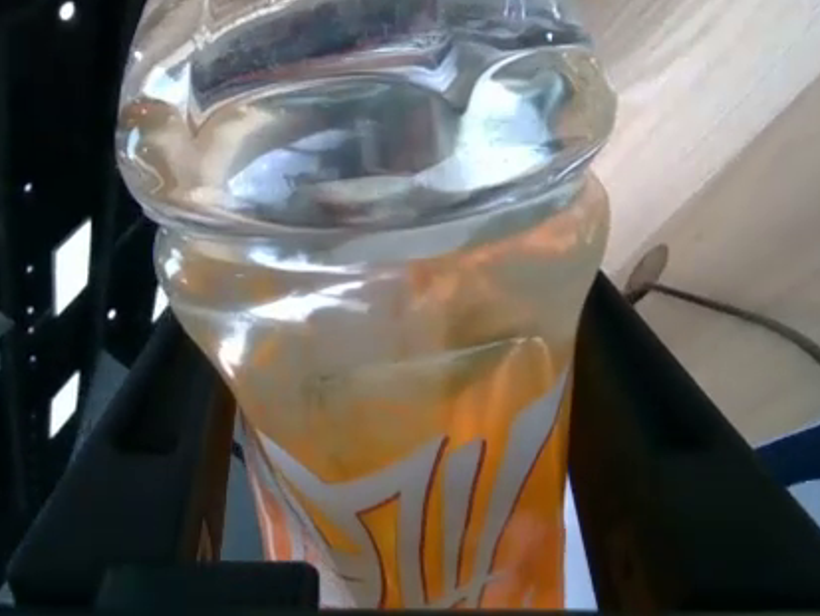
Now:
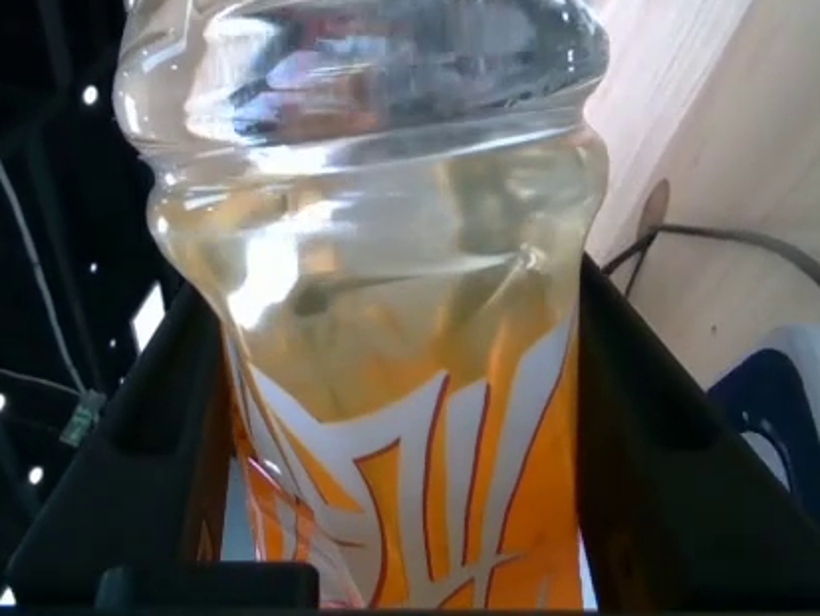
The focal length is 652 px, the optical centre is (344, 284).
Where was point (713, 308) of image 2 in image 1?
[703, 370]
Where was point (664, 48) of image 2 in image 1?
[696, 127]
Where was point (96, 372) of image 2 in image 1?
[5, 294]
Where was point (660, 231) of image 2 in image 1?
[652, 289]
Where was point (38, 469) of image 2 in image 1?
out of view
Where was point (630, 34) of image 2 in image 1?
[671, 107]
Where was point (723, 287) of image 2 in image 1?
[717, 353]
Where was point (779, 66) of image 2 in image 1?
[805, 172]
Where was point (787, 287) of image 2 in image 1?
[786, 366]
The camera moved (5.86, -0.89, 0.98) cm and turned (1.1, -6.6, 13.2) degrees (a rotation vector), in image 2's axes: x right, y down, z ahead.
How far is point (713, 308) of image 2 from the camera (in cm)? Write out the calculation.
Match in image 1: (703, 370)
Lens distortion: small
With the camera's turn undone = (703, 370) rotated by (-1.1, 6.6, -13.2) degrees = (821, 290)
Disparity in x = 821 - 713 = 108 px
Pixels from centre = 821 - 344 = 477 px
Depth = (focal length · move right - pixels from centre · move ahead) / disparity = (652 · 5.86 - 477 · 0.98) / 108 = (3820.72 - 467.46) / 108 = 3353.26 / 108 = 31.0 cm
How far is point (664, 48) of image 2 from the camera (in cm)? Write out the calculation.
Match in image 1: (696, 127)
Lens distortion: small
With the camera's turn undone = (696, 127) rotated by (-1.1, 6.6, -13.2) degrees = (749, 40)
Disparity in x = 749 - 664 = 85 px
Pixels from centre = 749 - 344 = 405 px
Depth = (focal length · move right - pixels from centre · move ahead) / disparity = (652 · 5.86 - 405 · 0.98) / 85 = (3820.72 - 396.9) / 85 = 3423.82 / 85 = 40.3 cm
